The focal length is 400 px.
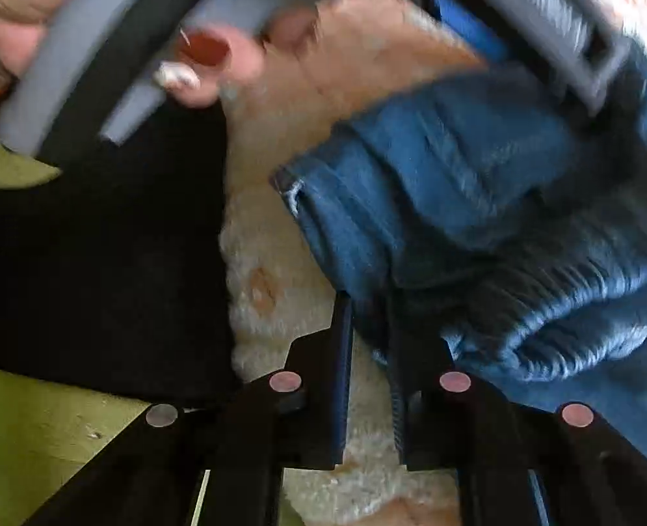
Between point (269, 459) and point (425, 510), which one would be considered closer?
point (269, 459)

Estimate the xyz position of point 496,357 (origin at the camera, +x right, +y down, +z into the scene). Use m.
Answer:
(0.048, 0.028, 0.104)

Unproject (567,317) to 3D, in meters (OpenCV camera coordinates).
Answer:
(0.072, 0.019, 0.103)

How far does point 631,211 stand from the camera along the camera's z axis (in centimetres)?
10.2

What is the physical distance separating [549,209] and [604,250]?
2.8 cm

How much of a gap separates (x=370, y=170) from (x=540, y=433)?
94 millimetres

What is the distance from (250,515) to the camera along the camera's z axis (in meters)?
0.053

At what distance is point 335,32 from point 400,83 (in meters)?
0.070

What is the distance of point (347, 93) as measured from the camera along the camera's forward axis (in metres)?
0.194

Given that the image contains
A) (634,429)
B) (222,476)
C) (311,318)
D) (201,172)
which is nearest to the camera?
(222,476)

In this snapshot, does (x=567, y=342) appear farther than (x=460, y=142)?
No

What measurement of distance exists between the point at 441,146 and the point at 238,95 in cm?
15.4

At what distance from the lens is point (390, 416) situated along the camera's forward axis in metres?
0.132

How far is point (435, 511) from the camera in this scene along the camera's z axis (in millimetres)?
115

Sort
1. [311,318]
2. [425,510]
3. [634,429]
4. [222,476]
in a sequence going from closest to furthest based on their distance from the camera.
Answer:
[222,476], [634,429], [425,510], [311,318]

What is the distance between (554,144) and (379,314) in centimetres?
8.9

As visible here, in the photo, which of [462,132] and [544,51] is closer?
[544,51]

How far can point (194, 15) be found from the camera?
0.085 meters

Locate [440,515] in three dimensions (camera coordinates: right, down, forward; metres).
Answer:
(0.037, 0.089, 0.114)

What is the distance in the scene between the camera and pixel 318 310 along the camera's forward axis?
0.159 metres

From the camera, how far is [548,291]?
10.0 cm

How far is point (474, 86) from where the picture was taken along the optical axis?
0.132 m

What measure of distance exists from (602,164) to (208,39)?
143mm
